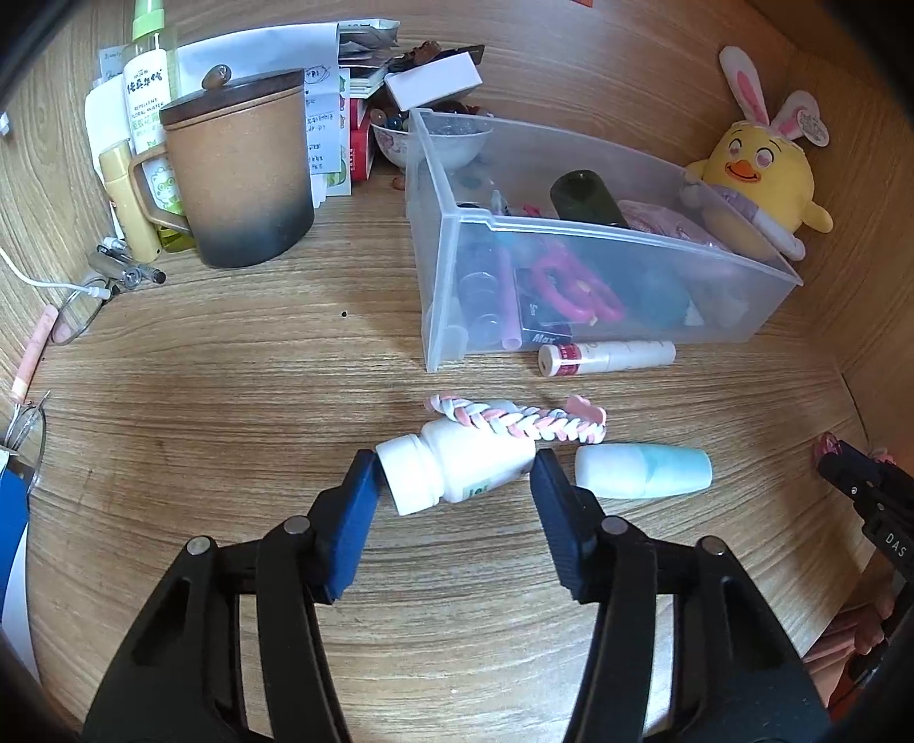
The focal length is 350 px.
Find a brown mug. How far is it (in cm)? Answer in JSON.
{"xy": [236, 146], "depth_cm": 12.1}
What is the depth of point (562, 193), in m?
0.214
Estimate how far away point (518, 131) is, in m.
0.203
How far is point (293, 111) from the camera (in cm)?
13.3
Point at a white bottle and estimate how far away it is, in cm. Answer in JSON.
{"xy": [455, 463], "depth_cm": 10.2}
